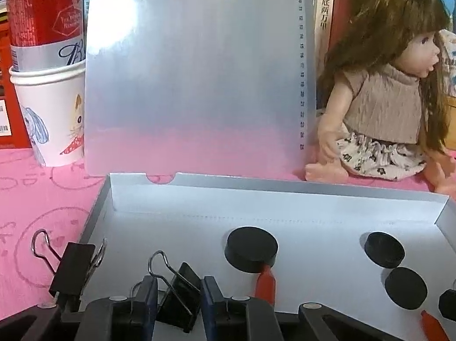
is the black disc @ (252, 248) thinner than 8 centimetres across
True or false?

true

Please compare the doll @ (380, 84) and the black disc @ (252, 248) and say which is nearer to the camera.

the black disc

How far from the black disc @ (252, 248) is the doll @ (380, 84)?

about 0.236 metres

